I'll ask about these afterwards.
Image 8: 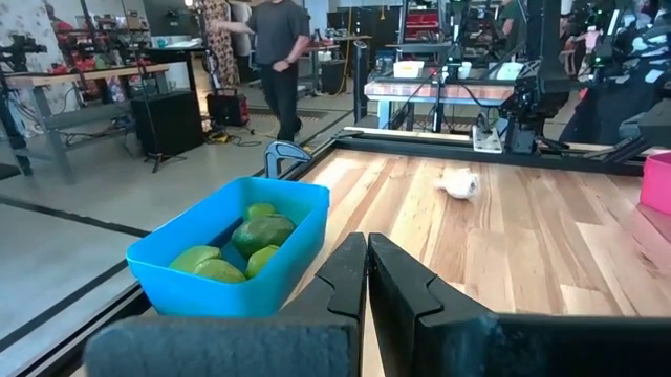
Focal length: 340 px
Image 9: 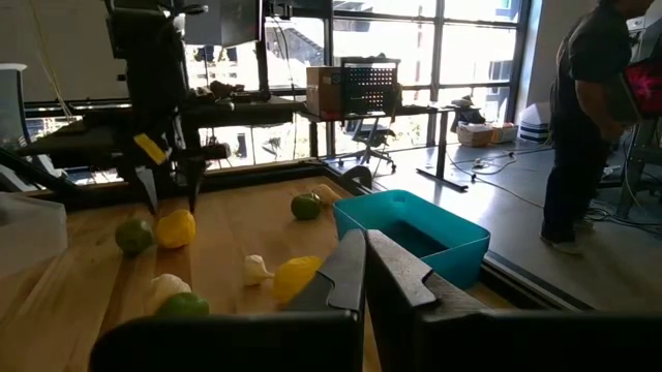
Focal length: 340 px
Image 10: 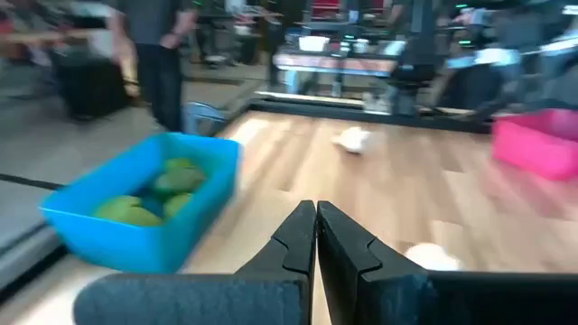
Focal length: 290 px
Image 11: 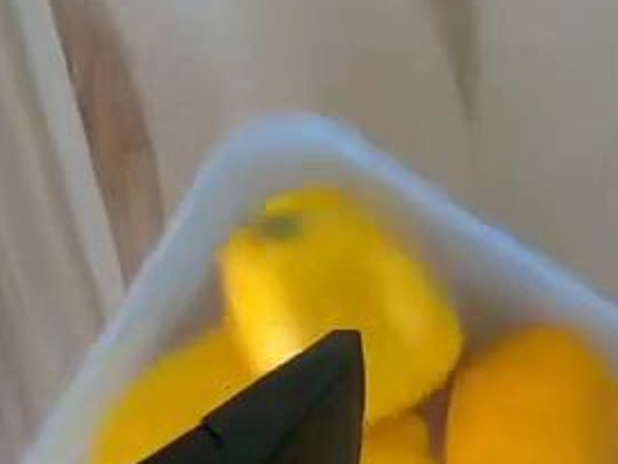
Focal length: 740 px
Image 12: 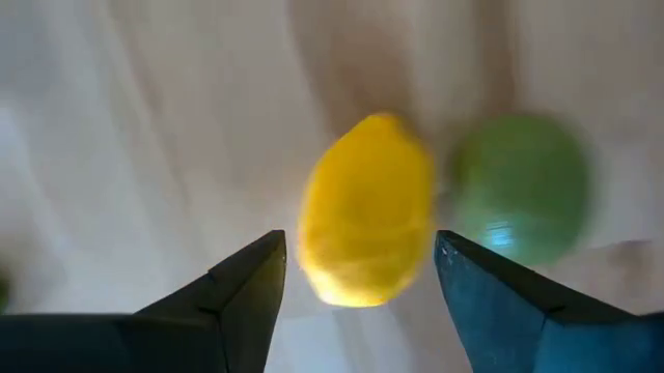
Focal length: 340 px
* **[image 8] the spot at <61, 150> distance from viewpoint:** 10 feet
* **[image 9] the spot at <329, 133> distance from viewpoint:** 12 feet
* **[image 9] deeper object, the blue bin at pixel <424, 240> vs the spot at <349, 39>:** the spot at <349, 39>
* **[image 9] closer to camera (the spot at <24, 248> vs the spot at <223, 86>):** the spot at <24, 248>
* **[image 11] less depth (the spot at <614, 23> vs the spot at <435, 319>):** the spot at <435, 319>
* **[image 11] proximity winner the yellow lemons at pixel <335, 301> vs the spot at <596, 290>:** the yellow lemons at pixel <335, 301>
